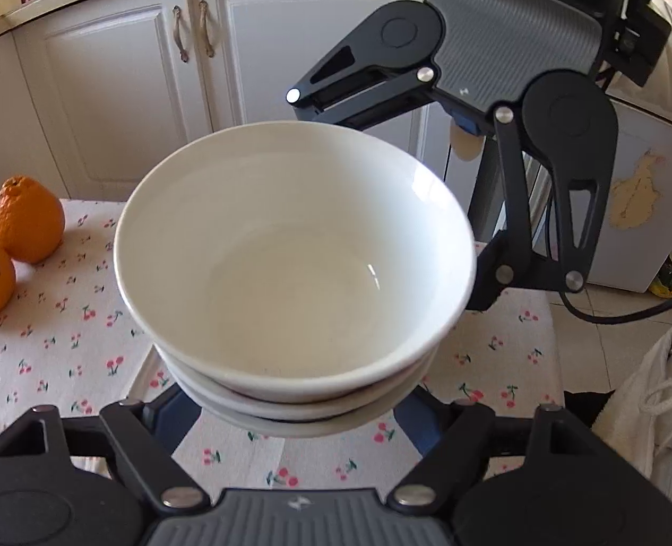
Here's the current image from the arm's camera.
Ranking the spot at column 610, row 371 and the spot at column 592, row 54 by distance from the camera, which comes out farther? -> The spot at column 610, row 371.
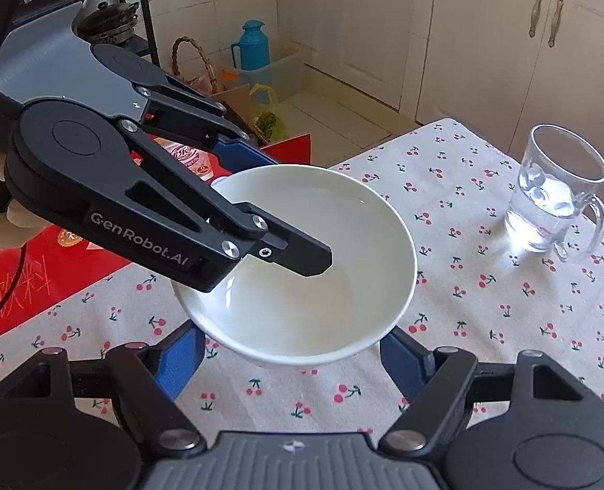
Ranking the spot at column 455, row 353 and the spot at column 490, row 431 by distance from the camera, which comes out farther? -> The spot at column 455, row 353.
